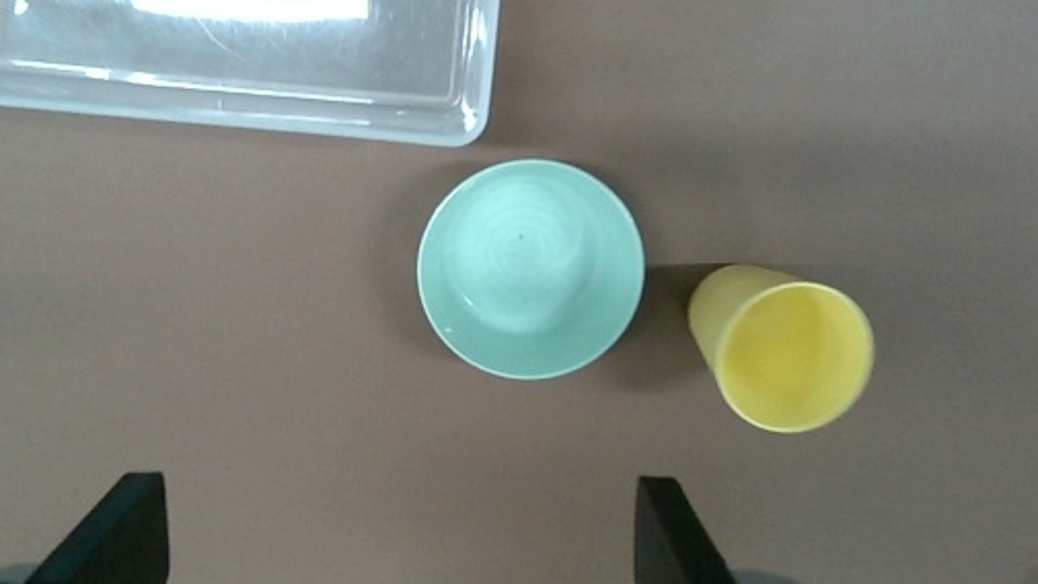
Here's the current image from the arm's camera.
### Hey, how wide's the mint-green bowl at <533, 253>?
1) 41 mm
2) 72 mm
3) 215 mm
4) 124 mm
4)

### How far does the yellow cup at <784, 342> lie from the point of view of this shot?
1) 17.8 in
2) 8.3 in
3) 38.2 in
1)

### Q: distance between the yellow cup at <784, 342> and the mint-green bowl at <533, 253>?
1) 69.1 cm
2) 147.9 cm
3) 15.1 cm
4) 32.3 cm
3)

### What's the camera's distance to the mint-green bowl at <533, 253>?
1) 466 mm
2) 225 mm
1)

